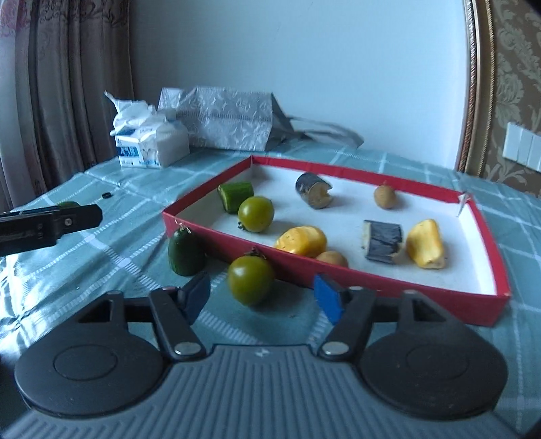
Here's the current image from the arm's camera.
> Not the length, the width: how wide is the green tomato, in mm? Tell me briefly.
My estimate is 34 mm.
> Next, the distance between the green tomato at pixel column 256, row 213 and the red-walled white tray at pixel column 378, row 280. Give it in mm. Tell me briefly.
Best guess: 126 mm.
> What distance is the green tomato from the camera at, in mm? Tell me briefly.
235 mm or so.
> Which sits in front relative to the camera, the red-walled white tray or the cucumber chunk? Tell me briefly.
Closer: the red-walled white tray
